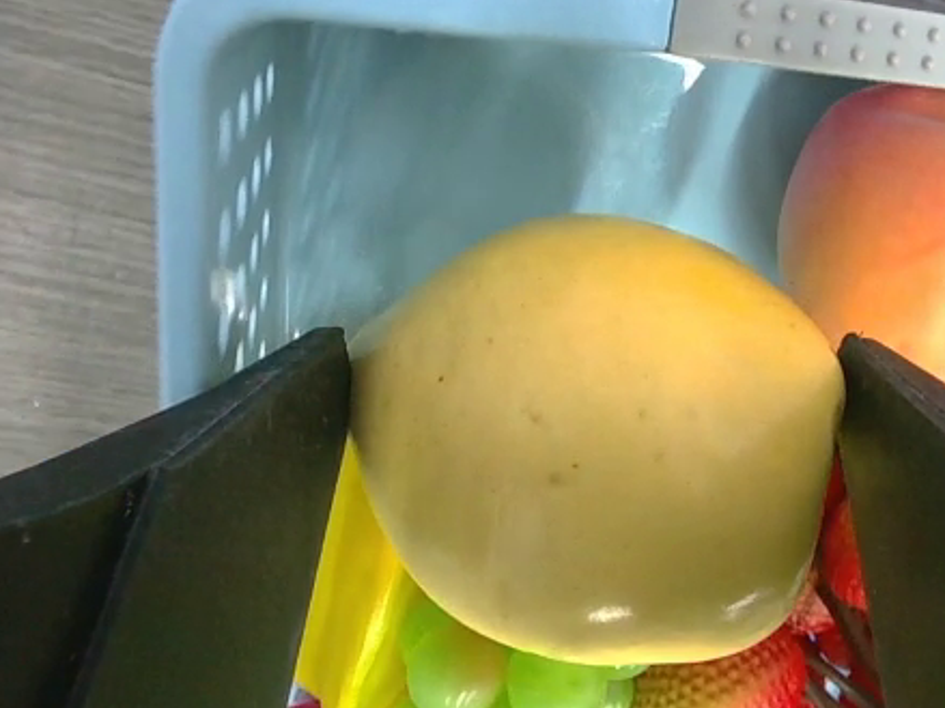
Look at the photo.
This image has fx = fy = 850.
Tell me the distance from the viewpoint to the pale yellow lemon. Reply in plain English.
I'd say 11.4 cm.
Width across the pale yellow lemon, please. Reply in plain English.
roughly 7.3 cm
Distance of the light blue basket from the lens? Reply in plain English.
19.0 cm.
